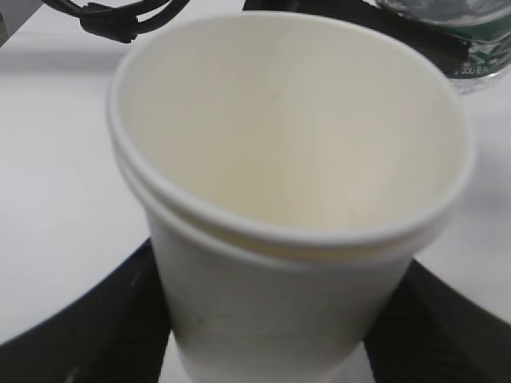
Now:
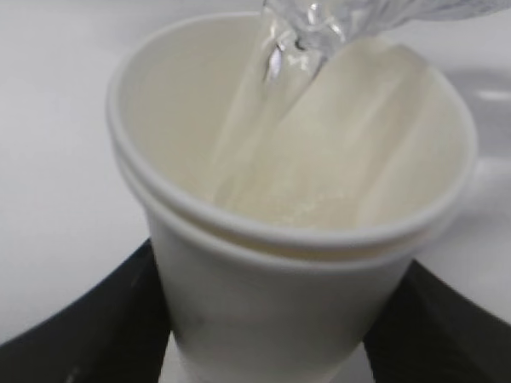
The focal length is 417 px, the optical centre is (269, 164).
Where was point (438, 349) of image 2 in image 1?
on the gripper
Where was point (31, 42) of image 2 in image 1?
[51, 126]
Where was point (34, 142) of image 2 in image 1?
[54, 214]
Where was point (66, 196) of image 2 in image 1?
[81, 261]
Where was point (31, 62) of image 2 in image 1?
[51, 143]
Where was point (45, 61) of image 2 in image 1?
[64, 142]
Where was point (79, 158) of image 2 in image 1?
[93, 227]
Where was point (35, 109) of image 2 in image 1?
[55, 185]
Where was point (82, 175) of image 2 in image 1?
[95, 242]
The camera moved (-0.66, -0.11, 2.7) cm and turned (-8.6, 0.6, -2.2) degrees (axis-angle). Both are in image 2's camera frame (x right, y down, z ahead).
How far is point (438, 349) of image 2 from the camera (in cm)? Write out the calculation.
In image 1: it moves with the camera, so can't triangulate
Depth ≈ 6.7 cm
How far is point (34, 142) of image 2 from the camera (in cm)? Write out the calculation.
In image 1: (54, 214)
Lens distortion: small
With the camera's turn undone = (54, 214) rotated by (8.6, -0.6, 2.2) degrees = (49, 143)
Shift in x = 49 − 34 = 15 px
Pixels from centre = 49 − 269 = -220 px
Depth = (focal length × move right − pixels from centre × move ahead) ÷ shift = (417 × (-0.66) − (-220) × 2.7) ÷ 15 = (-275.22 − (-594)) ÷ 15 = 318.78 ÷ 15 = 21.3 cm
